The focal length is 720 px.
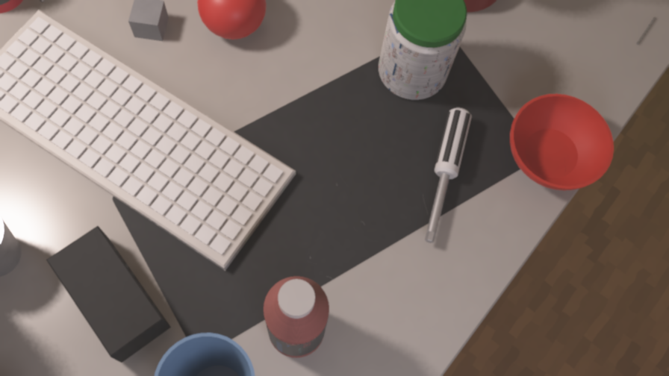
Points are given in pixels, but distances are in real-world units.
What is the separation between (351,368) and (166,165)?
287mm

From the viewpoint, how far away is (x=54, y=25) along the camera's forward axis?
32.53 inches

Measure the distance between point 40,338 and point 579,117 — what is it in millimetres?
618

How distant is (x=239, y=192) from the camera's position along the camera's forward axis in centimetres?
76.4

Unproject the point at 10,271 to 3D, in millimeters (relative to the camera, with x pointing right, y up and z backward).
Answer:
(-331, -85, -739)

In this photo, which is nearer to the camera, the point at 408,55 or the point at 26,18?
the point at 408,55

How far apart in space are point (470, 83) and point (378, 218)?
0.201m

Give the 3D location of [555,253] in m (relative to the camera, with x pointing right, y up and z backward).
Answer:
(0.467, -0.138, -1.521)

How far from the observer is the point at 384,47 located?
0.782m

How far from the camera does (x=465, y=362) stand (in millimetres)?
1433

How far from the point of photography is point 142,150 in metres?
0.775

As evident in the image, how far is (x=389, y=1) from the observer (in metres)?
0.877

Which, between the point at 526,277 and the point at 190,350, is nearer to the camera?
the point at 190,350

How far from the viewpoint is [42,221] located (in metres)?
0.760

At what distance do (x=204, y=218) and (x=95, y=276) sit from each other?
0.403ft

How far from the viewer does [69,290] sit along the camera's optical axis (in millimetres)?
689
